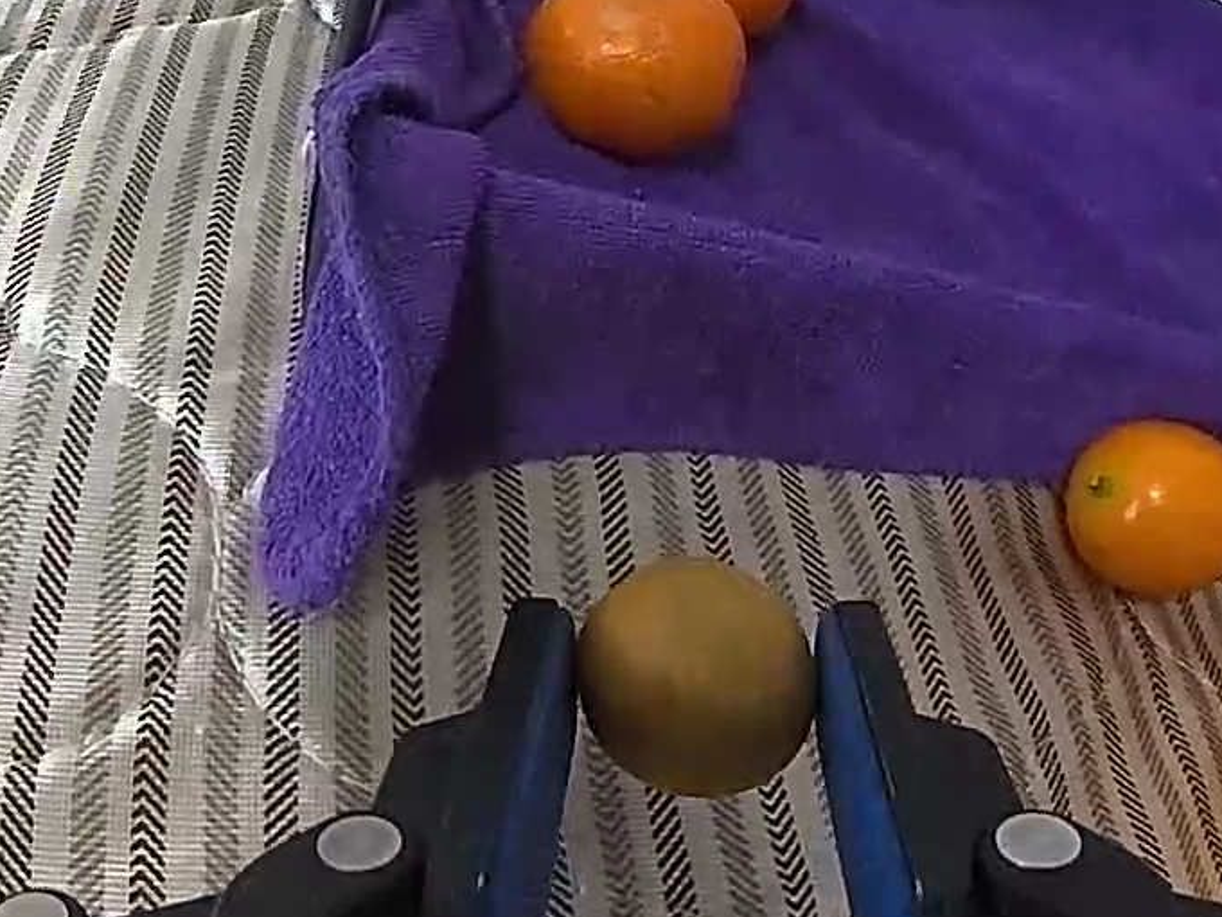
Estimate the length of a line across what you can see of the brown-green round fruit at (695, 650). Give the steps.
Physical span ~ 2.6 cm
Edges: (695, 556), (695, 797)
Apparent span = 797 - 556 = 241 px
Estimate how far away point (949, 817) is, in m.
0.081
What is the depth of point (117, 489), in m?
0.133
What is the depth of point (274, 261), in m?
0.171
